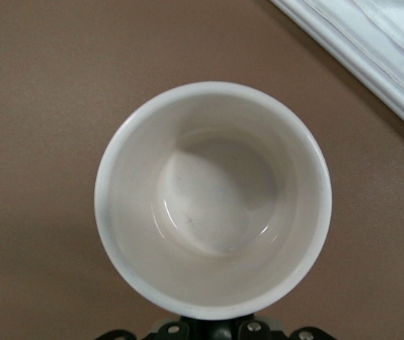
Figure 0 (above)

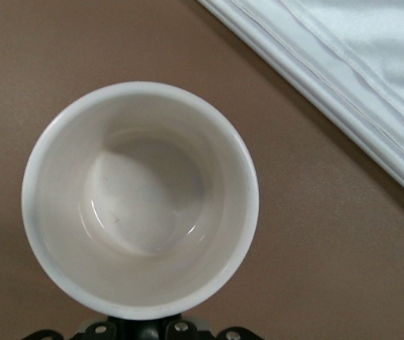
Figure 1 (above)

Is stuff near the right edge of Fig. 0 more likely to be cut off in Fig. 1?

no

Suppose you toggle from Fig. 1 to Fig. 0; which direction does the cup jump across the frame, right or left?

right

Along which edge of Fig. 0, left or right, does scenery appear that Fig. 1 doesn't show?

left

